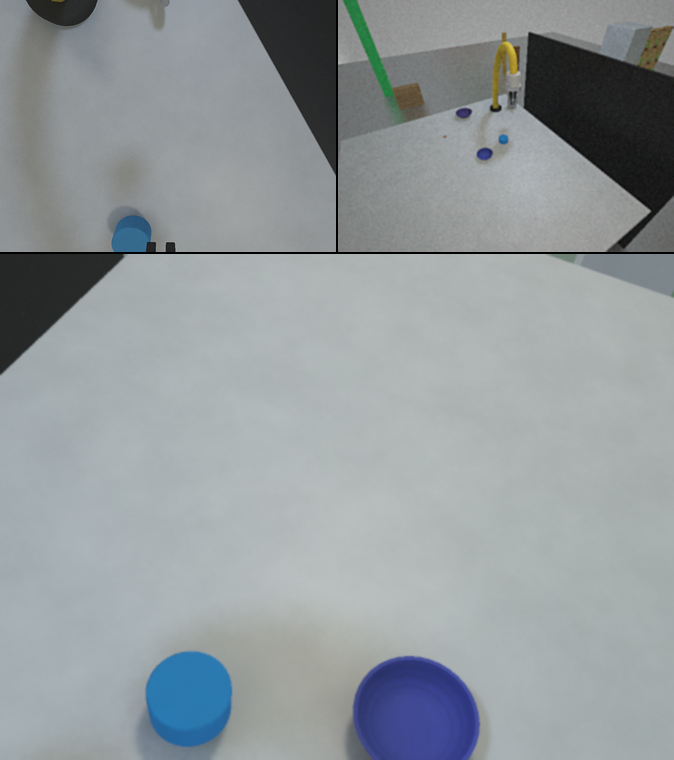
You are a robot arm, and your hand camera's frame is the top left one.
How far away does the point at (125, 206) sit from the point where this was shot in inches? 14.6 inches
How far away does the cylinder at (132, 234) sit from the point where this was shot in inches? 13.6 inches
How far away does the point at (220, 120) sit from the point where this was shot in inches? 13.5 inches
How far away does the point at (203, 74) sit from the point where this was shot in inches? 13.0 inches
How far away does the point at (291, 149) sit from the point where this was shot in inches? 13.9 inches
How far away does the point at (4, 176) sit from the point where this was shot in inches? 14.1 inches
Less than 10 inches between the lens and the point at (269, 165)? no
